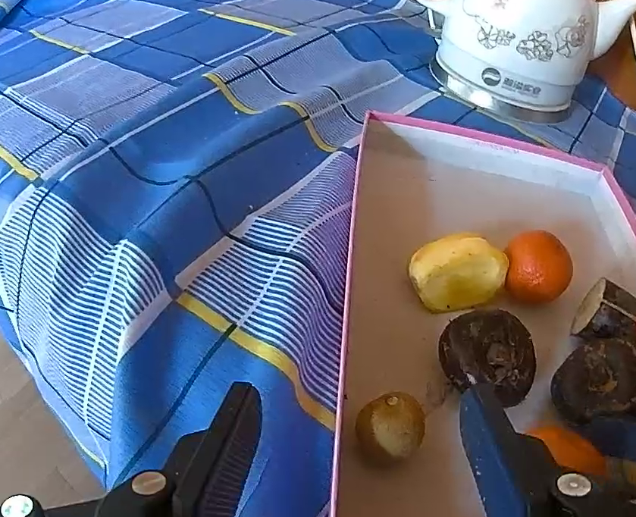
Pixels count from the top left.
> I'm trying to figure out if the point at (60, 125) or the point at (539, 377) is closer to the camera. Which? Answer in JSON.
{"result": "point at (539, 377)"}
> Find the distance between the point at (514, 116) and the point at (154, 3). (in inches) Answer in JSON.
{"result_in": 19.1}
> How far is the point at (83, 20) located from the point at (60, 125), in inches? Answer in JSON.
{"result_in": 11.4}
> Depth-wise, the point at (154, 3) or the point at (514, 116): which comes first? Answer in JSON.
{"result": "point at (514, 116)"}
> What's the spatial distance between the point at (539, 377) and the point at (2, 437), in inches? Answer in JSON.
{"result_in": 33.5}
> I'm trying to figure out if the point at (83, 20) or the point at (2, 437) is closer to the camera. Which? Answer in JSON.
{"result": "point at (83, 20)"}
> what depth is the point at (139, 265) at
(in inches) Answer in JSON.
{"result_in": 8.1}
